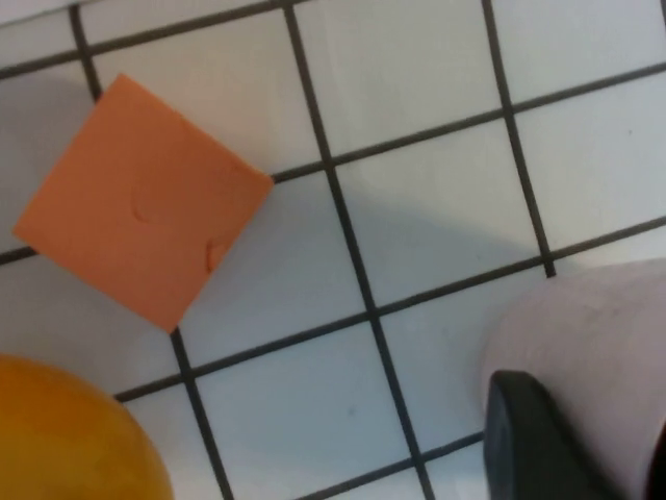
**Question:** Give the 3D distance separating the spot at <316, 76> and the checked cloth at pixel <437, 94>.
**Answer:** 0.039 metres

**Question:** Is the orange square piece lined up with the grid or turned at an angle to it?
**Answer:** It is turned at an angle to the grid.

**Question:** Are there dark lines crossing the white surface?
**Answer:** Yes, there are.

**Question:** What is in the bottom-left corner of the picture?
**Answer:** A rounded yellow-orange object

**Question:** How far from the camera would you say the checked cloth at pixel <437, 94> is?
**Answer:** 0.204 metres

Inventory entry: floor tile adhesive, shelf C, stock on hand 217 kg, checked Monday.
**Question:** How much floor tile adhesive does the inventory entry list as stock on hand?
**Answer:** 217 kg

